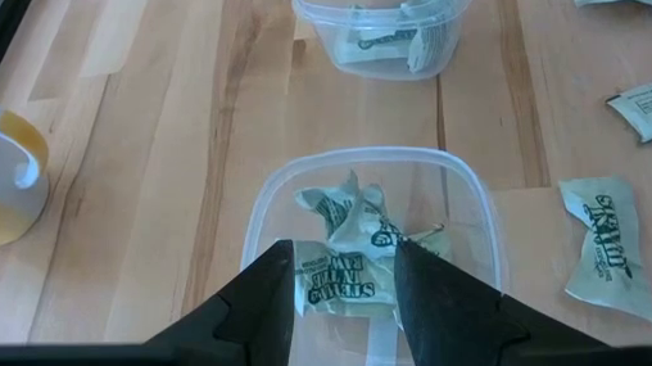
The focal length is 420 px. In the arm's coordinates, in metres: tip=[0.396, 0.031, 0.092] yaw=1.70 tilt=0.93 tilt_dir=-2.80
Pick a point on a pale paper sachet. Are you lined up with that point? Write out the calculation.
Pale paper sachet: pixel (607, 284)
Where the gripper would land if it went straight down: (384, 327)
Error right in the picture ~ 0.084 m
Error up in the picture ~ 0.007 m
Picture right, in the arm's axes = (cos(yaw), sin(yaw)) = (cos(1.70), sin(1.70)) = (-0.129, 0.992)
Picture up, in the arm's axes = (-sin(yaw), cos(yaw)) = (-0.992, -0.129)
Move = error right * picture right + error up * picture up = 0.084 * (-0.129, 0.992) + 0.007 * (-0.992, -0.129) = (-0.018, 0.082) m
New position = tip + move = (0.396, 0.031) + (-0.018, 0.082) = (0.378, 0.113) m
Distance to move = sqrt((-0.018)**2 + 0.082**2) = 0.084 m
Lined up (within 0.02 m)? 0.084 >= 0.02, so no
